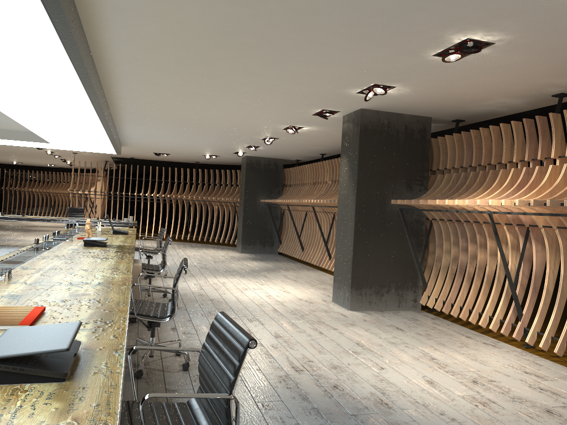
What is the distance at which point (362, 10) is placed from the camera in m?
3.48

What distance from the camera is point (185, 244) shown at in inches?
623

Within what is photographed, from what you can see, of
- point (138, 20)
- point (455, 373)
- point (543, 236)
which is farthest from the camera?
point (543, 236)

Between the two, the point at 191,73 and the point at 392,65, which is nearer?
the point at 392,65

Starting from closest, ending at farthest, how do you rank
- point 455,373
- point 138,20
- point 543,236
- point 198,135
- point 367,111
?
point 138,20 < point 455,373 < point 543,236 < point 367,111 < point 198,135

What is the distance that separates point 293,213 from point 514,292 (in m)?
8.61

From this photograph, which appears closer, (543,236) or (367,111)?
(543,236)

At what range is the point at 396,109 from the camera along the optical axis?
21.9ft

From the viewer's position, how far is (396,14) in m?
3.51

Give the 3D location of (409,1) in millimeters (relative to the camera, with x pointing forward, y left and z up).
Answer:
(3296, -846, 1358)

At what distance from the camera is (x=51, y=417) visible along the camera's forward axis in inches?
51.4

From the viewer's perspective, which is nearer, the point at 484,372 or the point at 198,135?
the point at 484,372

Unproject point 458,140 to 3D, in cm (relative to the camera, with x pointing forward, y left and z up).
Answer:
(673, -240, 88)

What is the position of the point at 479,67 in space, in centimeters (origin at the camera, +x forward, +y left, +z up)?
(463, -185, 129)

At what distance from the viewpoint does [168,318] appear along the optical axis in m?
3.81

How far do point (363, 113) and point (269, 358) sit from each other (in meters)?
3.75

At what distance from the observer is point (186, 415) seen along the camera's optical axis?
6.74 feet

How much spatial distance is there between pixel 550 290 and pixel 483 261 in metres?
1.11

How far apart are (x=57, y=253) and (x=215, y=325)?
11.3ft

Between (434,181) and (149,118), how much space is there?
489 centimetres

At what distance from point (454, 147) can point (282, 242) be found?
25.7ft

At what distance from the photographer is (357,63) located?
4720 mm

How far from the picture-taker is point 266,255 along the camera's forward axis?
13.7 meters
